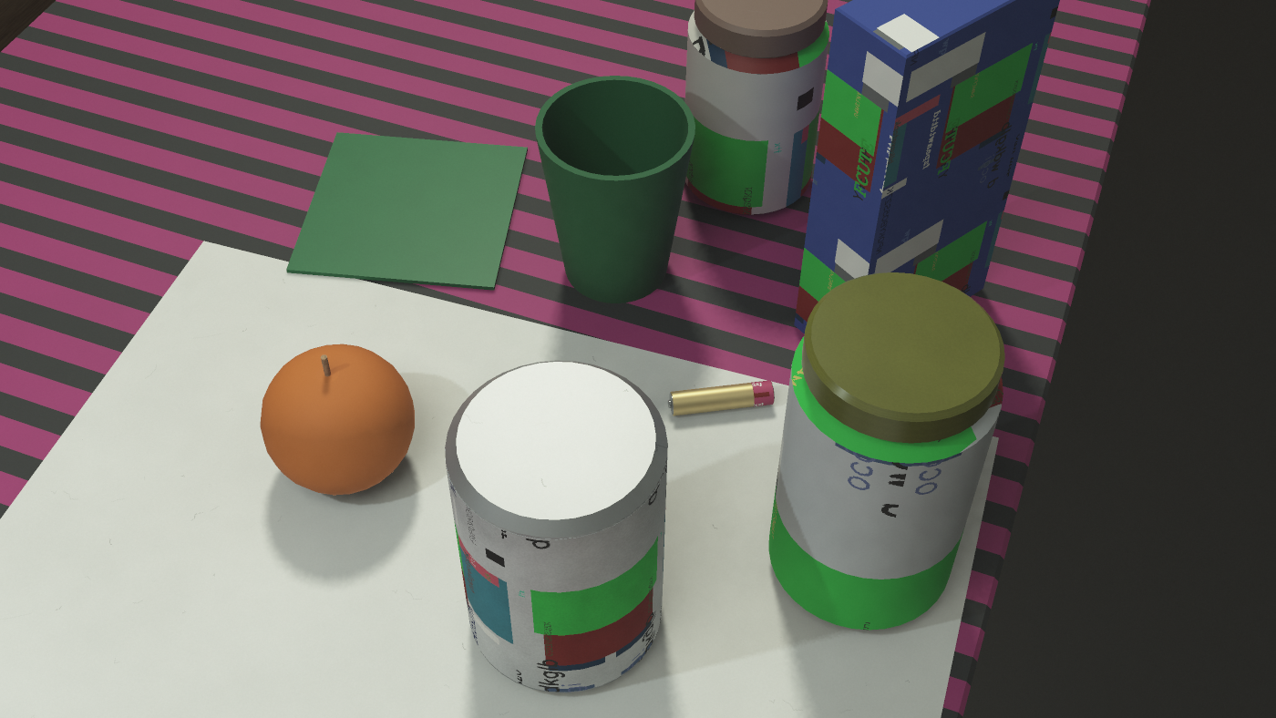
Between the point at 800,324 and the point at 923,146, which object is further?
the point at 800,324

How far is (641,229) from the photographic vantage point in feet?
2.10

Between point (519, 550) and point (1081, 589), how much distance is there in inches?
52.41

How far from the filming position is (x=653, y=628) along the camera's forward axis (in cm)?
55.4

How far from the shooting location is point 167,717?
54.4 centimetres

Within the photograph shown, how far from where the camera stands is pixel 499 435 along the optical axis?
491 mm

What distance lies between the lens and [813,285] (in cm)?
64.3

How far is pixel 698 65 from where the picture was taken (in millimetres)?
663

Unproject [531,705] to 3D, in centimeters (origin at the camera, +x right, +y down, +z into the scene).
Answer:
(-3.9, 12.8, 54.8)

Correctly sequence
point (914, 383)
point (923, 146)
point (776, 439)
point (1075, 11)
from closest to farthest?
point (914, 383), point (923, 146), point (776, 439), point (1075, 11)

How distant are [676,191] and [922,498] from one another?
0.652ft

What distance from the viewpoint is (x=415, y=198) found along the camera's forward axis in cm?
72.3

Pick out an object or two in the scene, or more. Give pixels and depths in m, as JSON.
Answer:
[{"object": "can", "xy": [560, 522], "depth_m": 0.470}, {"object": "box", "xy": [920, 138], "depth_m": 0.564}]

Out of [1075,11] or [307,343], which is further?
[1075,11]

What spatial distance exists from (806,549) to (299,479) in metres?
0.20

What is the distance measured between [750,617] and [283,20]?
1.463 ft

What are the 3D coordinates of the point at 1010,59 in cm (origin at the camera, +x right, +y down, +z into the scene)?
(14.3, -11.5, 57.1)

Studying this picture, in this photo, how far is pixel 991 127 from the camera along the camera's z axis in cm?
59.5
